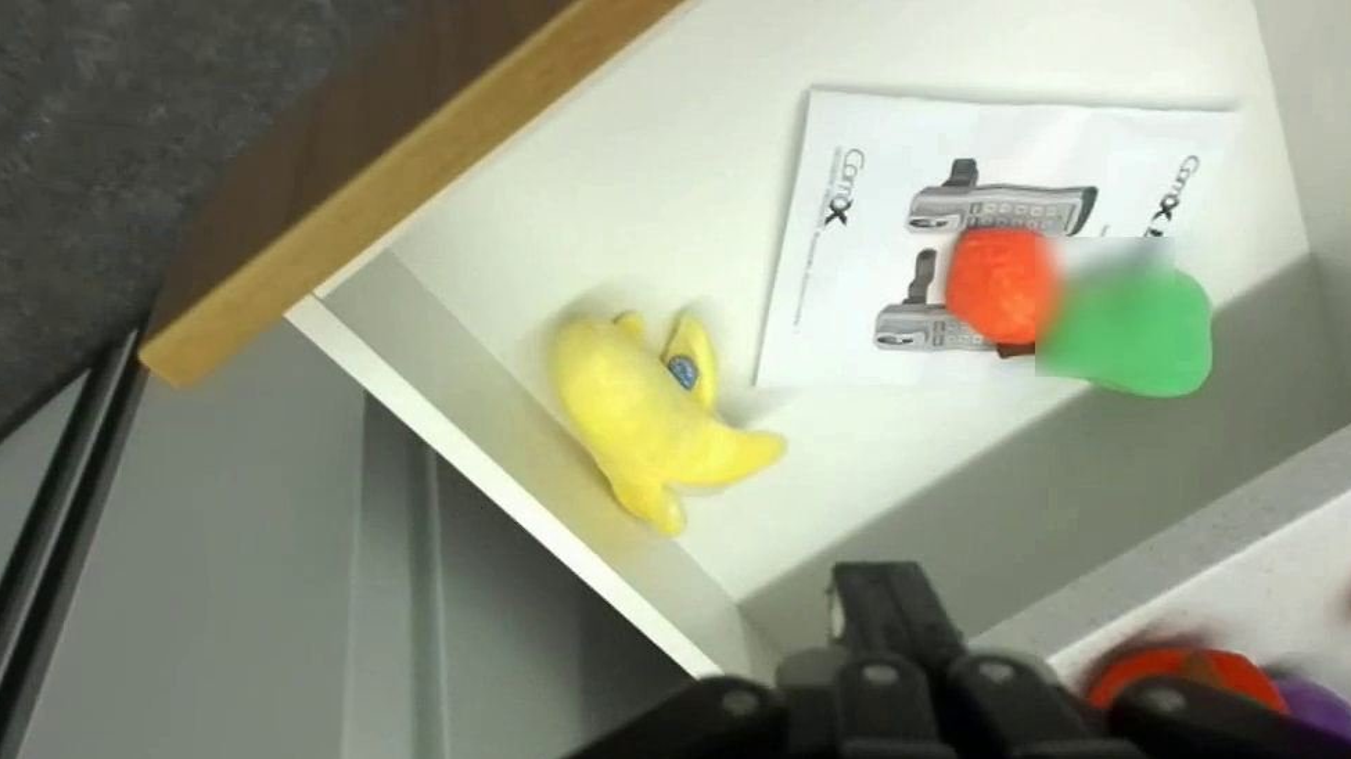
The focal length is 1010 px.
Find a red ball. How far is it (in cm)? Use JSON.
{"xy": [1001, 284], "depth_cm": 48.6}
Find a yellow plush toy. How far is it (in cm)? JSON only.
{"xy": [640, 416], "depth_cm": 47.7}
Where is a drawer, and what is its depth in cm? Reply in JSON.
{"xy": [902, 507], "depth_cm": 59.8}
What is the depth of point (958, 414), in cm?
56.6
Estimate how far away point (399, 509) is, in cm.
59.6
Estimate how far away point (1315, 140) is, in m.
0.486
